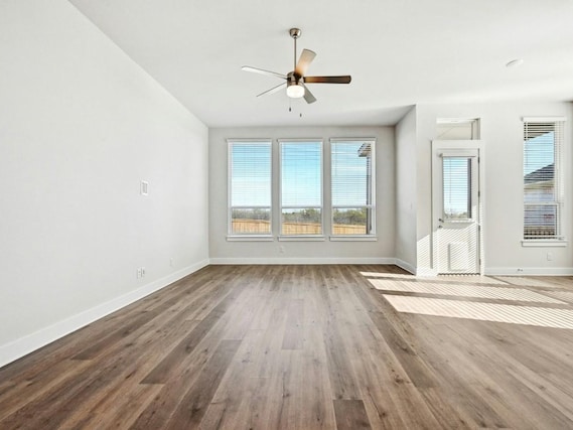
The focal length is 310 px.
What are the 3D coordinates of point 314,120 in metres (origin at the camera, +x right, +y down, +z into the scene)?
(0.57, -1.89, 6.24)

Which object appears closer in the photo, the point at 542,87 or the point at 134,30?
the point at 134,30

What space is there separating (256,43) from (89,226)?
251cm

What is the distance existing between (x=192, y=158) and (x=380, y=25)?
12.8 feet

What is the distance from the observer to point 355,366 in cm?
200

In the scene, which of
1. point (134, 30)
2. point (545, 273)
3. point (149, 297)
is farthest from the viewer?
point (545, 273)

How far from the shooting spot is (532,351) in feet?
7.18

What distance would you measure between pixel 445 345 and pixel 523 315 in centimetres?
136

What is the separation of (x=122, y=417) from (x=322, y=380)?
104 cm

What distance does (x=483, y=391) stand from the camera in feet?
5.50

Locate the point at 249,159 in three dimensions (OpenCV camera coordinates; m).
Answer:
(-0.80, -1.19, 6.79)

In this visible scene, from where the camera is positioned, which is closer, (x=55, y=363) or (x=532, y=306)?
(x=55, y=363)

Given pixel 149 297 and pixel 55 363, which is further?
pixel 149 297

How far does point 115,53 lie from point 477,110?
5433 millimetres

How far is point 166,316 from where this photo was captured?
3.12 meters

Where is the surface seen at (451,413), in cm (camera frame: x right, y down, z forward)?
(80, 96, 148)

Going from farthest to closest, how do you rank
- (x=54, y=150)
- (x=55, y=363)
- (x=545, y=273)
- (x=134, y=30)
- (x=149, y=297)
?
1. (x=545, y=273)
2. (x=149, y=297)
3. (x=134, y=30)
4. (x=54, y=150)
5. (x=55, y=363)

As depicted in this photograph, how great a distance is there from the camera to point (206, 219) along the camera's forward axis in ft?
21.8

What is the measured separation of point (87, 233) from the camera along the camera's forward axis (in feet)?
9.76

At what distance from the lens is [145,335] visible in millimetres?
2618

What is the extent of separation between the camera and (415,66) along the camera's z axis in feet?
12.9

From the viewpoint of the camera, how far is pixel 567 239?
5105 mm

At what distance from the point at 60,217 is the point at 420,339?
10.1 feet
